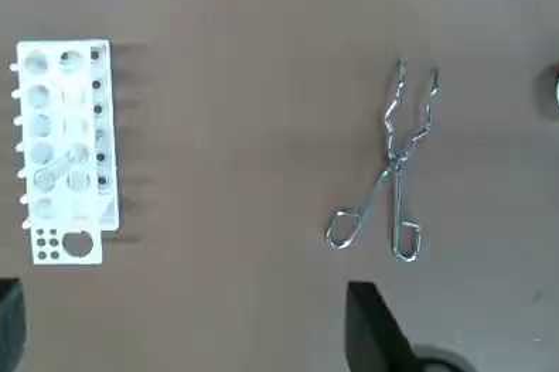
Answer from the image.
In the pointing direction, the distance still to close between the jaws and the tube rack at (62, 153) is 37.9 cm.
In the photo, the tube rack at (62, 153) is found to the left of the gripper.
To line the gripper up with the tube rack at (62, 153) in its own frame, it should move 15.0 cm left and 4.0 cm down.
